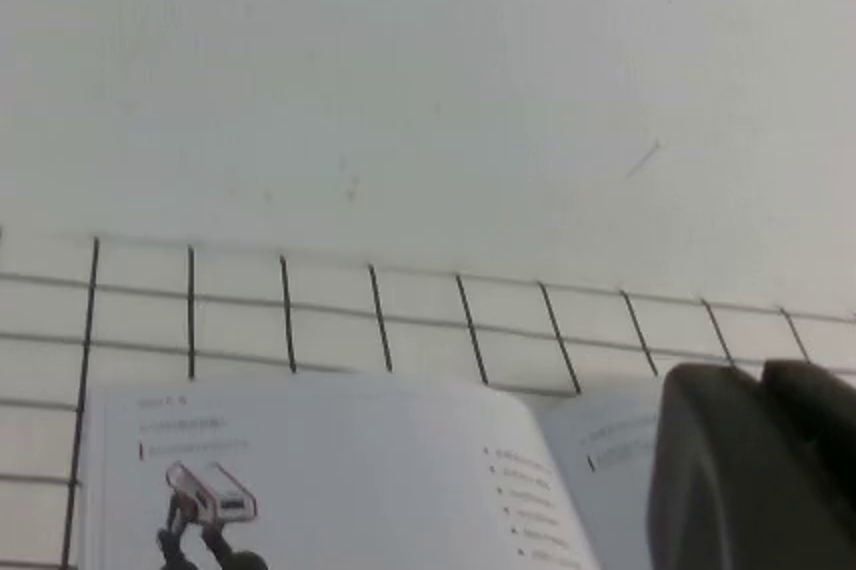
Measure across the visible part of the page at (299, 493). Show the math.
Real size ≈ 20.8 cm
Edge pixels: (85, 493), (565, 493)
Size in the image = 565 − 85 = 480 px
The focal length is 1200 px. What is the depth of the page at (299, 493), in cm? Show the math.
Distance from the camera = focal length × real size / size in the image = 1200 × 20.8 / 480 = 52.0 cm
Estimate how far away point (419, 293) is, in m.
0.64
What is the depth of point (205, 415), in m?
0.53
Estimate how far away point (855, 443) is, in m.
0.09
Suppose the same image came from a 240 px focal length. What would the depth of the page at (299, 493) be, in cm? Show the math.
Distance from the camera = focal length × real size / size in the image = 240 × 20.8 / 480 = 10.4 cm
